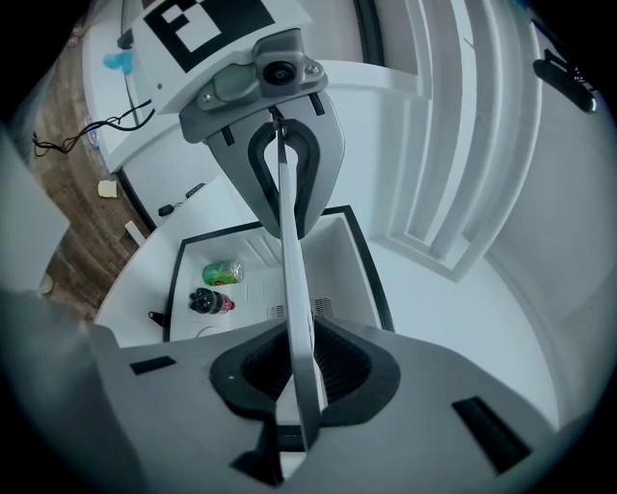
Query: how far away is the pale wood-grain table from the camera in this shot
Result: not found
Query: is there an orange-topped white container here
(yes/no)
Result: no
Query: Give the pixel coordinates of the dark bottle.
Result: x=209, y=301
